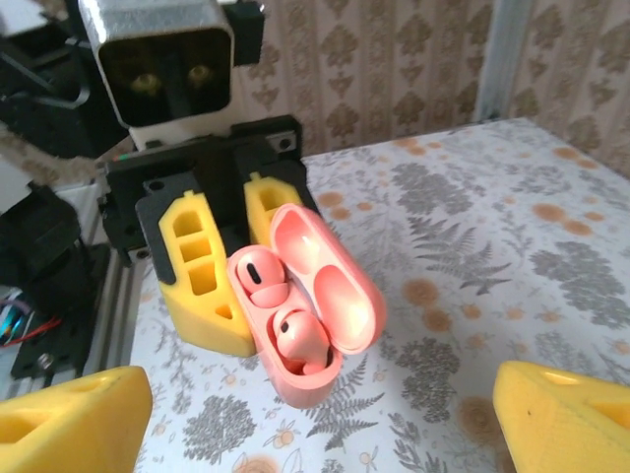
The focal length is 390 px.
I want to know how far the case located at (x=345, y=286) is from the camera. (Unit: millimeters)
The depth is 121 mm.
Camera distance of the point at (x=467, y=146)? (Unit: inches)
26.8 in or so.
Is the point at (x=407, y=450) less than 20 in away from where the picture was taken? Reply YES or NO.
YES
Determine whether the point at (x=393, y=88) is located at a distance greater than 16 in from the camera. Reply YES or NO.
YES
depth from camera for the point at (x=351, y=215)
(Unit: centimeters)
55.5 cm, roughly.
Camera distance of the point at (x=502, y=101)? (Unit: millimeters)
Looks like 788 mm.
